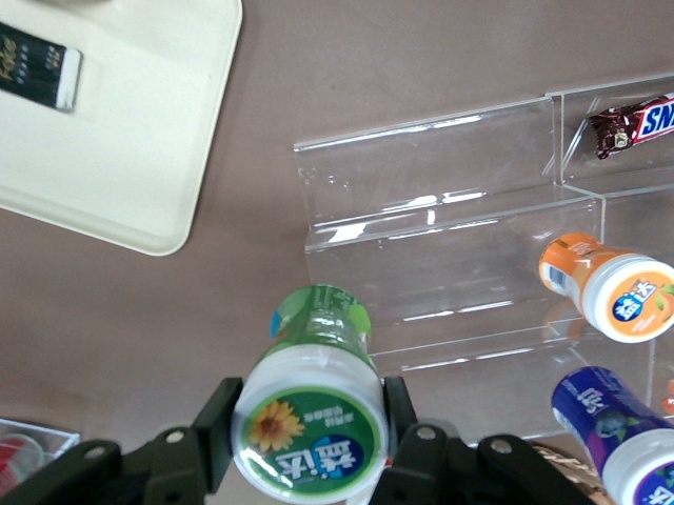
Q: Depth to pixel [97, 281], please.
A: 423 mm
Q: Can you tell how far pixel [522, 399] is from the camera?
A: 289 mm
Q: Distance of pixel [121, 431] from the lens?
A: 474 mm
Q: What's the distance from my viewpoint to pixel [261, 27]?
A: 360 mm
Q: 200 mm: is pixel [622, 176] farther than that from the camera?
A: yep
